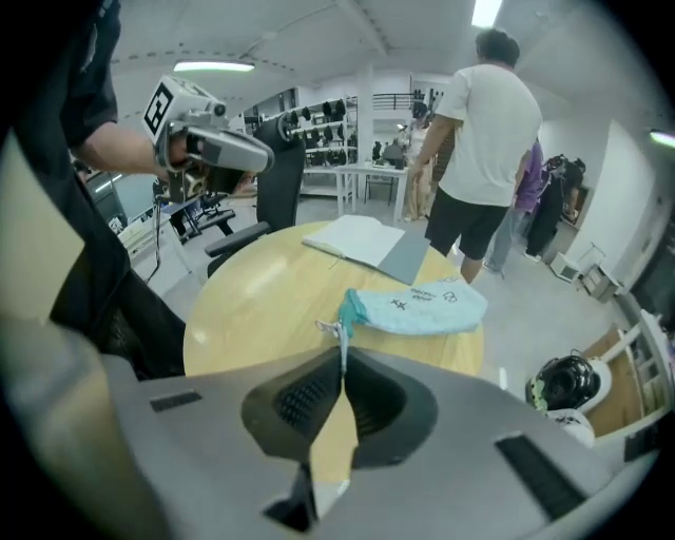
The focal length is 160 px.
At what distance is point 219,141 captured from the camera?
116mm

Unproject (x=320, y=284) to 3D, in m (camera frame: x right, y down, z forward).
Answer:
(-0.048, 0.033, 0.319)

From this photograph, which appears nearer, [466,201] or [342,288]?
[342,288]

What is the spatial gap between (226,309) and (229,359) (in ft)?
0.353

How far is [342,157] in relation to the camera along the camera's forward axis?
8.248 ft

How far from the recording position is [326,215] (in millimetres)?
2571

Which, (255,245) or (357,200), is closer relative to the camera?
(255,245)

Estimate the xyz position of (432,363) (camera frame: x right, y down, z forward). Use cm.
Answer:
(12.7, 13.6, 18.8)

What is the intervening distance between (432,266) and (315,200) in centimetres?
325.9

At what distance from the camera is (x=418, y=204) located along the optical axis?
2.252 meters

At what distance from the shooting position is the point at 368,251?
380 millimetres

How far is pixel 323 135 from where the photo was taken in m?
2.388

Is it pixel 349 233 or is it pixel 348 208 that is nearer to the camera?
pixel 349 233

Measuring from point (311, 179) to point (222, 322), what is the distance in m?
4.376

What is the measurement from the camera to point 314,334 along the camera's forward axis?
23.5 centimetres

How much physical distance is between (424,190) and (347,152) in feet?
5.015

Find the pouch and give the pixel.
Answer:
[422, 311]

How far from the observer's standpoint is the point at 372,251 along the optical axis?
14.97 inches
